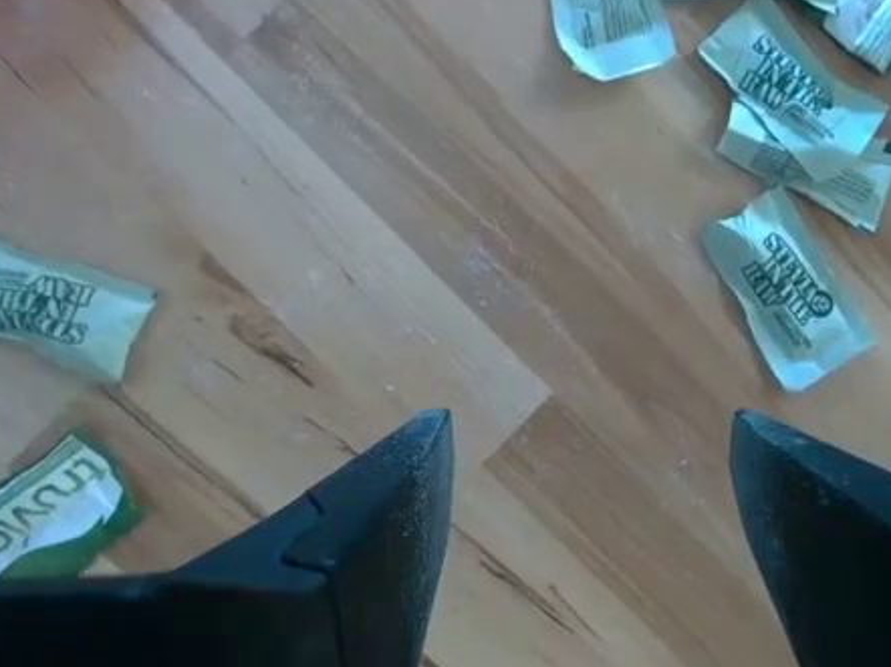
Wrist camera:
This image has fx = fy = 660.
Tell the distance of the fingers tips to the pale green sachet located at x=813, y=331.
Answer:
5.2 in.
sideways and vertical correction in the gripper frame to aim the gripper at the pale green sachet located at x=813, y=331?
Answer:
3.1 in right, 0.9 in down.
